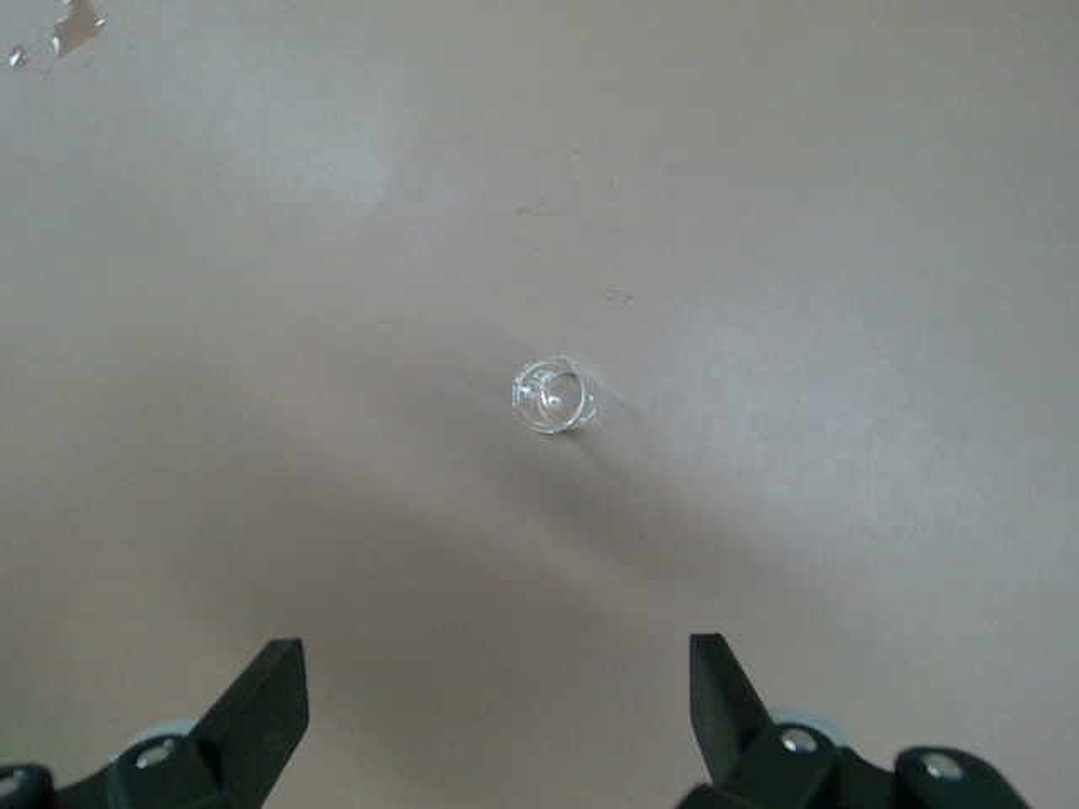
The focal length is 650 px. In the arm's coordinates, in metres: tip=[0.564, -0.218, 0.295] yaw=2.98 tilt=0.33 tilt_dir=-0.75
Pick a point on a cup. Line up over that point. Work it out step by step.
Cup: at (552, 396)
Spot straight below the gripper: (644, 518)
Gap right in the image ≈ -0.065 m
Gap up in the image ≈ 0.087 m
Image right, in the arm's axes = (cos(yaw), sin(yaw)) = (cos(2.98), sin(2.98)) = (-0.987, 0.161)
Image up, in the arm's axes = (-sin(yaw), cos(yaw)) = (-0.161, -0.987)
Move = gap right × image right + gap up × image up = -0.065 × (-0.987, 0.161) + 0.087 × (-0.161, -0.987) = (0.050, -0.096) m
New position = tip + move = (0.564, -0.218) + (0.050, -0.096) = (0.614, -0.314) m
Length of the move = √(0.050² + (-0.096)²) = 0.108 m
Lined up before moving (within 0.02 m)? 0.108 ≥ 0.02, so no
